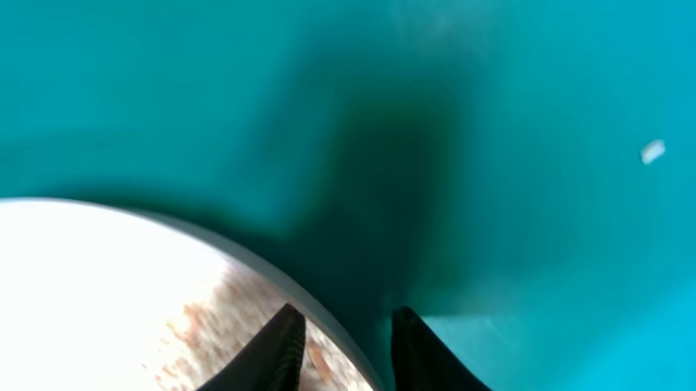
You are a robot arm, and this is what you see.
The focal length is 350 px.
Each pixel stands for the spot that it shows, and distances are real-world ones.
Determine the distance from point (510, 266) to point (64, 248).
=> 0.123 m
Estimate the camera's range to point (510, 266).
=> 0.098 m
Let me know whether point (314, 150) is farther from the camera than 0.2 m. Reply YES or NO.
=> NO
